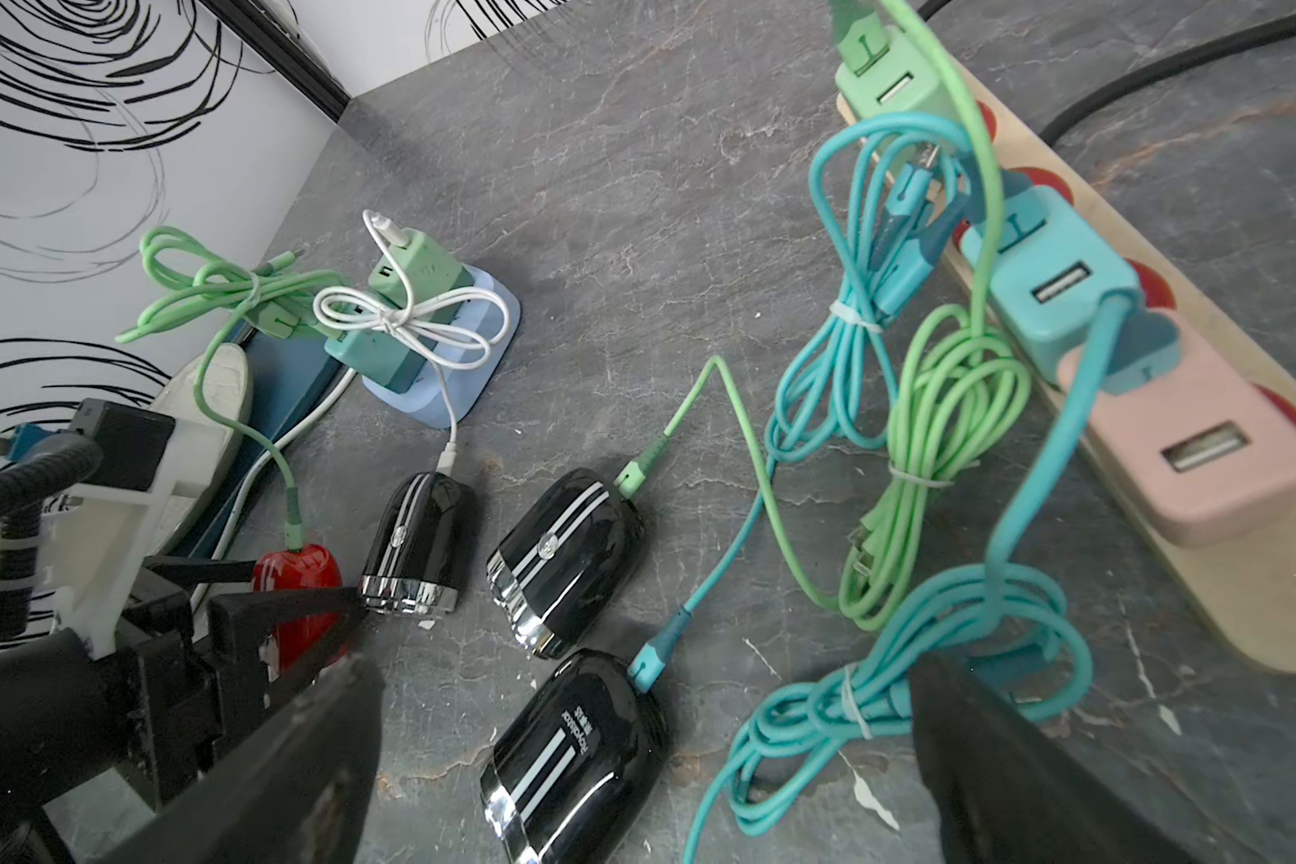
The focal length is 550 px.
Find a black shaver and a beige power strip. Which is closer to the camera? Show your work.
Black shaver: pixel (569, 553), depth ≈ 22.9 cm
Beige power strip: pixel (1270, 587), depth ≈ 13.0 cm
Depths: 13.0 < 22.9
Closer: beige power strip
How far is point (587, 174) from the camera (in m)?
0.40
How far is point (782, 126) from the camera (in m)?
0.32
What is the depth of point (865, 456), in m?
0.22
